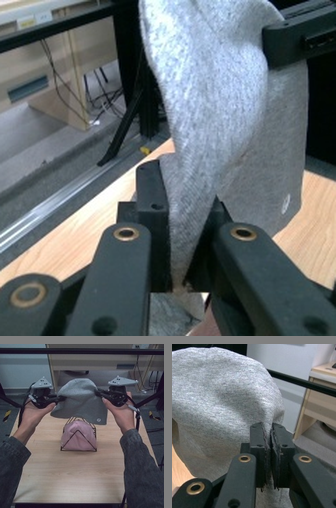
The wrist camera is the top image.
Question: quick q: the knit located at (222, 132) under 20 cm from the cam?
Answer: yes

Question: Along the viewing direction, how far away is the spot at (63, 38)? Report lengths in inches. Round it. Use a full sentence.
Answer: The camera is separated from the spot at (63, 38) by 55 in.

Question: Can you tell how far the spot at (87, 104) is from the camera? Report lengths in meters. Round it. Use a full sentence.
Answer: The estimated depth of the spot at (87, 104) from the camera is 1.77 m.

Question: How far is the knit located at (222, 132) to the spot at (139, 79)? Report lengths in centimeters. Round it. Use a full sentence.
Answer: In the real scene, the knit located at (222, 132) and the spot at (139, 79) are separated by 144 cm, point to point.

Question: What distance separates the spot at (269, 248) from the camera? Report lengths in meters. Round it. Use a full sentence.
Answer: The z-distance from the camera to the spot at (269, 248) is 0.07 m.

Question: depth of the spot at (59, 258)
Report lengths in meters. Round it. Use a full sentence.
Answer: Relative to the camera, the spot at (59, 258) sits at a depth of 0.43 m.

